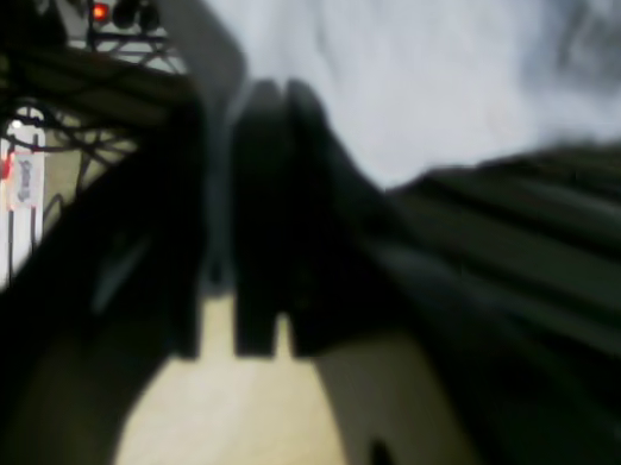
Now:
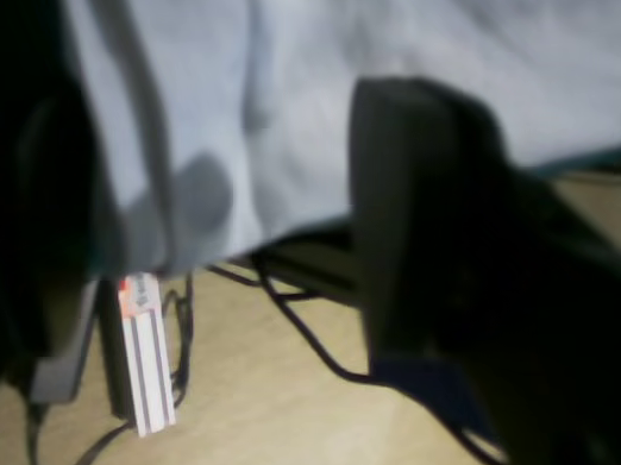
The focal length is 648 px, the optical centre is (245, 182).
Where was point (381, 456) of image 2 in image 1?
[240, 399]
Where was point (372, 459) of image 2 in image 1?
[232, 401]
